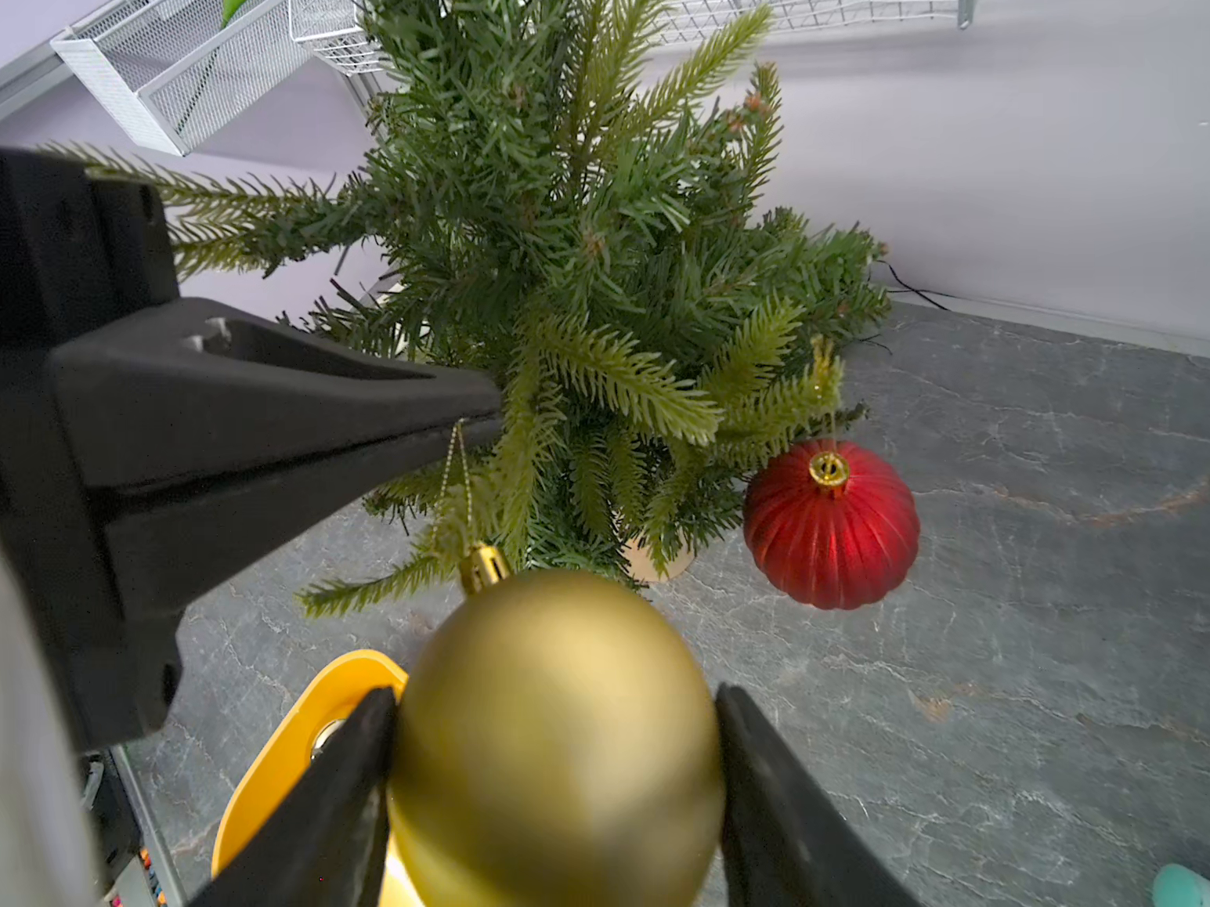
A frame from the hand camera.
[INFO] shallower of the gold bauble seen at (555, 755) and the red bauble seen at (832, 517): The gold bauble.
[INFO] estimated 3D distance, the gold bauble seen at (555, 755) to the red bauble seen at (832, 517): 134 millimetres.
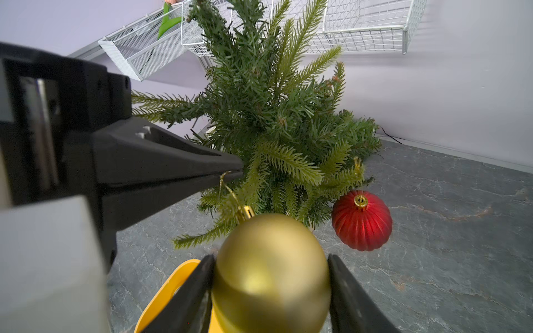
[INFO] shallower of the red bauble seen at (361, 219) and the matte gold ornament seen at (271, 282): The matte gold ornament.
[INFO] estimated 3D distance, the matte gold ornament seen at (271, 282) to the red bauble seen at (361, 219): 133 millimetres.
